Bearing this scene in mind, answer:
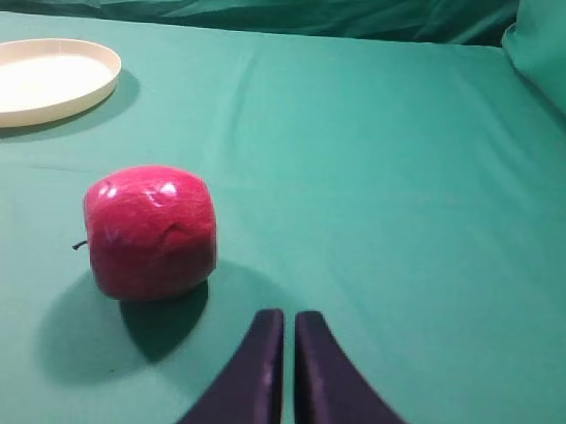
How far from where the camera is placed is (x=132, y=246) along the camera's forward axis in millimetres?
258

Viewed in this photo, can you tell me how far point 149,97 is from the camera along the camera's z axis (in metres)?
0.516

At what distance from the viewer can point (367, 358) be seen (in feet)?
0.905

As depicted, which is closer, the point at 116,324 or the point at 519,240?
the point at 116,324

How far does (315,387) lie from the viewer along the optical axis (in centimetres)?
8.5

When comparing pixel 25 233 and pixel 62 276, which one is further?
pixel 25 233

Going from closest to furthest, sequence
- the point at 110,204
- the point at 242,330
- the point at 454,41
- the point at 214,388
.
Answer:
1. the point at 214,388
2. the point at 110,204
3. the point at 242,330
4. the point at 454,41

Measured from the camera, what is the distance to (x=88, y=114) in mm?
484

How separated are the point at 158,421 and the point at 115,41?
1.703 feet

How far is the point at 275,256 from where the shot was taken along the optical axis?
0.336 metres

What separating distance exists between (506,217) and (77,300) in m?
0.296

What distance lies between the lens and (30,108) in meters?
0.444

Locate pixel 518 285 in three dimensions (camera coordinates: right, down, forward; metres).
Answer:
(0.146, 0.046, 0.319)

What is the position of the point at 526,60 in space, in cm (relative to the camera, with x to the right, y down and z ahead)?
(26.4, -16.5, 55.6)

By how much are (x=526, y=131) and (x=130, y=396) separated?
40.2 centimetres

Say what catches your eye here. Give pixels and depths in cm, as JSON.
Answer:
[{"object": "plate", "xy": [33, 80], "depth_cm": 53.4}, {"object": "apple", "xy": [150, 231], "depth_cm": 25.9}]

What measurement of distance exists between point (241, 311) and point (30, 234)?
0.162 m

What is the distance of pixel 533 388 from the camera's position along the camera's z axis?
0.865 feet
